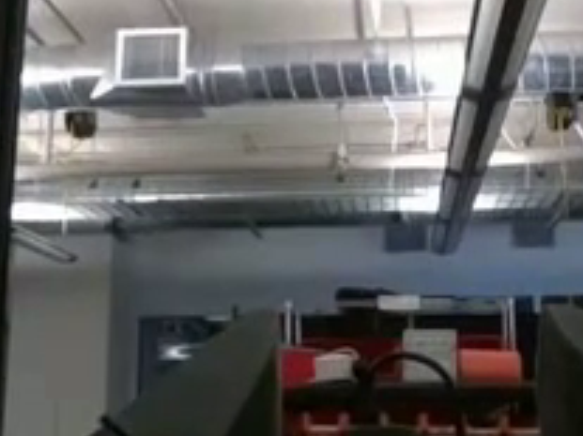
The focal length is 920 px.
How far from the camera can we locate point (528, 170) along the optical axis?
186.44 inches

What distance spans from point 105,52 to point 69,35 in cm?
17.9

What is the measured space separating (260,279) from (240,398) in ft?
16.721

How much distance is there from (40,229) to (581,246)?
3.027 metres

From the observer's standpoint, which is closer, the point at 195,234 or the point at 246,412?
the point at 246,412

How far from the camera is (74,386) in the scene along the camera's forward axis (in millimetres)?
5011

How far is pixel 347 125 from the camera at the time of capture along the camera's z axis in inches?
185.85

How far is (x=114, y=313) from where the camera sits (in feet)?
16.962

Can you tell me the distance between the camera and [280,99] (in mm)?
4092

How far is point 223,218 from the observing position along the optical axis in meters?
5.168

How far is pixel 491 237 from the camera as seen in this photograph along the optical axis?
199.65 inches

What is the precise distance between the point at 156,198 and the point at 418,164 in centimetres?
144.4

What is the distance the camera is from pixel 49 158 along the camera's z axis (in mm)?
4932

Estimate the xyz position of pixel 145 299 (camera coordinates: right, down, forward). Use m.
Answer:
(-0.818, 0.455, 5.180)

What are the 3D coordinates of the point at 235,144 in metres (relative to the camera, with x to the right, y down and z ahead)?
(-0.300, -0.398, 4.943)

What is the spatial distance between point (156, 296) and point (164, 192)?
594 mm

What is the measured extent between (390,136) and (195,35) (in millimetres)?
1252

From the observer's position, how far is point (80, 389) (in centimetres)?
500.3

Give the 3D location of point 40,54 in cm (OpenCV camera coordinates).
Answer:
(-111.5, -73.1, 408.7)
